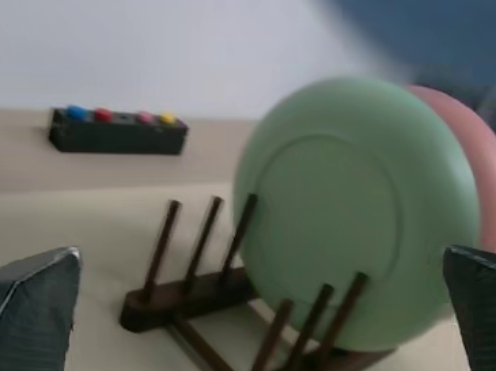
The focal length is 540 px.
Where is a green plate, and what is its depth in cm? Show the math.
Location: (362, 181)
Edge pixels: (297, 325), (410, 94)
Apparent size = sqrt((410 - 297)**2 + (325 - 94)**2) = 257 px
True size ~ 15.9 cm
Distance from the camera = focal length * true size / apparent size = 540 * 15.9 / 257 = 33.4 cm
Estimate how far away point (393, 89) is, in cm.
30.9
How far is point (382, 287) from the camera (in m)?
0.309
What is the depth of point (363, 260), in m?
0.313
